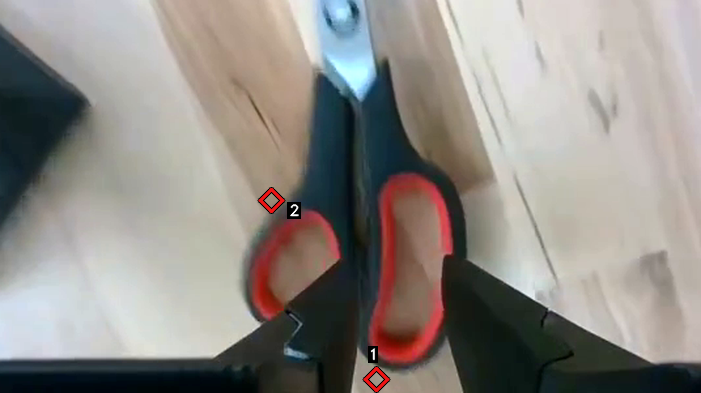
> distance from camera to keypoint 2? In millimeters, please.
150mm.
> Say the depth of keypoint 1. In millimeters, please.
153mm.
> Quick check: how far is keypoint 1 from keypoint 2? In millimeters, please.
75mm.
